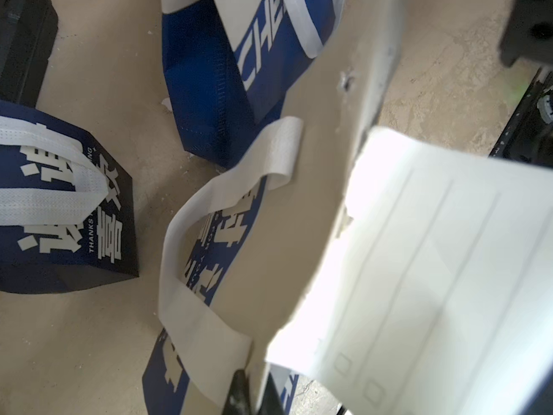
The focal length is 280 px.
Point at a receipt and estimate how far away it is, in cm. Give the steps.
Position in the image: (477, 255)
Edges: (352, 411), (520, 164)
Size in pixels = √((520 - 352)² + (411 - 164)²) = 299 px
True size ≈ 7.0 cm
Distance from the camera = focal length · true size / size in pixels = 280 · 7.0 / 299 = 6.6 cm
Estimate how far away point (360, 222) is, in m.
0.082
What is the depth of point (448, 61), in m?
0.397
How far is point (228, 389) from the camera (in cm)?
8.6
